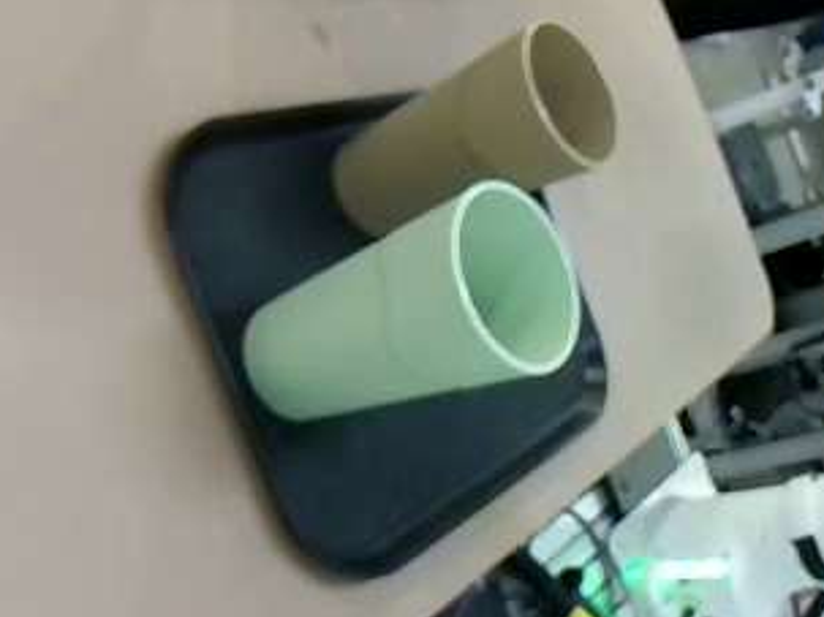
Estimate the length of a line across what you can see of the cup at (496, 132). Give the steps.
Real span ≈ 16.7 cm
Edges: (349, 214), (599, 76)
Apparent span = √((599 − 349)² + (214 − 76)²) = 286 px
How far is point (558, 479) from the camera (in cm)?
68.6
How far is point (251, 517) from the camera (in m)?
0.48
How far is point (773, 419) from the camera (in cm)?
272.8
